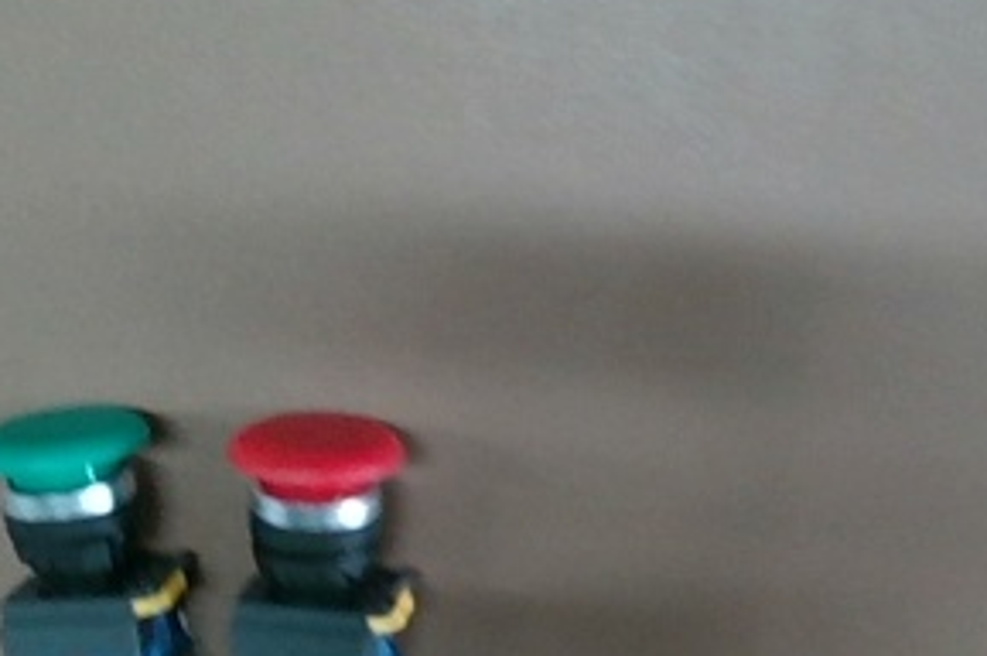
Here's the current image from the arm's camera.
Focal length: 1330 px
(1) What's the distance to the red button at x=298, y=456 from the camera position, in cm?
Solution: 28.9
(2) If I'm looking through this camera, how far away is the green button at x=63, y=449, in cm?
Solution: 28.7
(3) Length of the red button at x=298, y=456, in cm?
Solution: 3.7
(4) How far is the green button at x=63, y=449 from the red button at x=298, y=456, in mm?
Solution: 51
